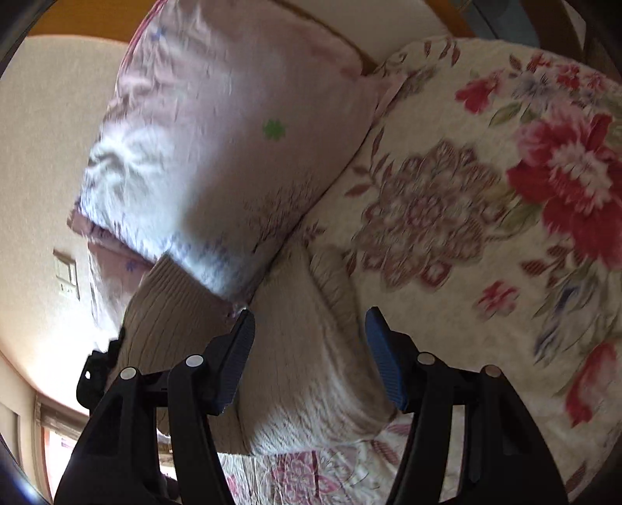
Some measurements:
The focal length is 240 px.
depth reading for the spot at <255, 164>	27.2 centimeters
Euclidean distance the spot at <255, 164> to the spot at <456, 385>	28.5 centimeters
the spot at <208, 252> z distance from camera	33.9 centimeters
